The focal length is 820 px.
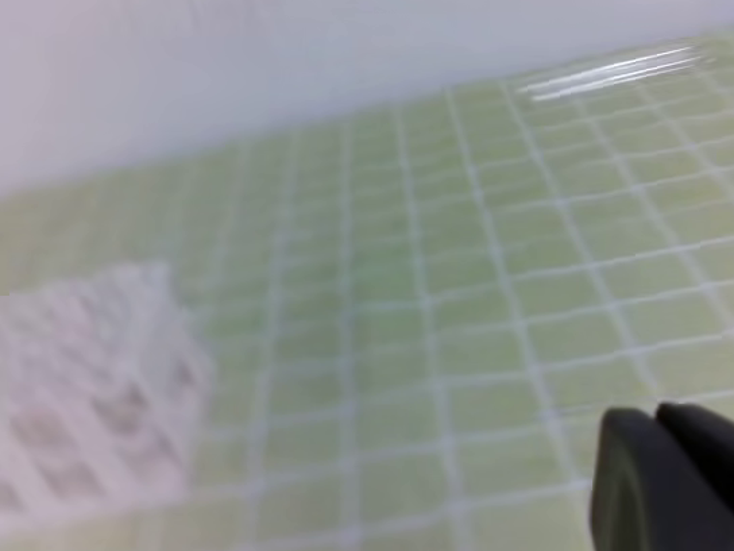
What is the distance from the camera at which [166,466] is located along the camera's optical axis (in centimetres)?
39.1

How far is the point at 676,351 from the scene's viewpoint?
0.381m

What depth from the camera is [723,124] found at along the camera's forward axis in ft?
1.855

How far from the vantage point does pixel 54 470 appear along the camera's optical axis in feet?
1.228

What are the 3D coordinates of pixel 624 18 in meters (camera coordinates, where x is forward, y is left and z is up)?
(0.719, -0.219, 0.219)

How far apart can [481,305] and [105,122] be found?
18.52 inches

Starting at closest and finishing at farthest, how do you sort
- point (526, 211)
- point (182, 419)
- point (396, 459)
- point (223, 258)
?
point (396, 459), point (182, 419), point (526, 211), point (223, 258)

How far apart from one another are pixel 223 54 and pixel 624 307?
0.460 m

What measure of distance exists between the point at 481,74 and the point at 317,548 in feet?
1.703

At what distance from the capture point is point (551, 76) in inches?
28.03

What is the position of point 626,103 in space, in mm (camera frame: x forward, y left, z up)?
(632, -195, 129)

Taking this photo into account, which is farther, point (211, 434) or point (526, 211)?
point (526, 211)

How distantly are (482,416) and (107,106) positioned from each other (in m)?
0.533

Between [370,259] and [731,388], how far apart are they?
232 mm

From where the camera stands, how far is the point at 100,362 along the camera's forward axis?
364mm

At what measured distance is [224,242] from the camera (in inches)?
23.17

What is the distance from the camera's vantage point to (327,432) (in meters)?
0.388

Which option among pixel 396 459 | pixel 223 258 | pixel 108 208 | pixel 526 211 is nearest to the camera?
pixel 396 459

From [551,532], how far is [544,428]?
5.7 cm

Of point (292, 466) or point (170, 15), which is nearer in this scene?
point (292, 466)

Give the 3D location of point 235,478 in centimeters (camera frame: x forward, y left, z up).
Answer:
(37.7, 6.1, -9.4)

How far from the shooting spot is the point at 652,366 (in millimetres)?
376

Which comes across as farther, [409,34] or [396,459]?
[409,34]
